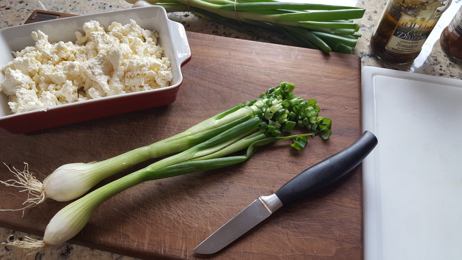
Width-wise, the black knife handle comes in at 2 cm.
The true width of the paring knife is 2 cm.
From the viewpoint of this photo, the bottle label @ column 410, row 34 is 47 cm away.
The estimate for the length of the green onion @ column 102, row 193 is 27 cm.
